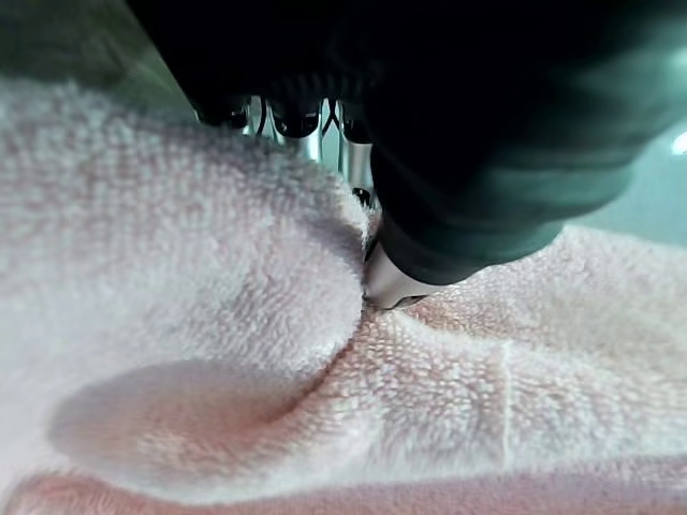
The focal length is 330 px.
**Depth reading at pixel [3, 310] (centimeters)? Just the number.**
9.4

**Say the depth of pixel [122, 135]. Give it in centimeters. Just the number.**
9.1

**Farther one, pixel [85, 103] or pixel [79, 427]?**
pixel [79, 427]

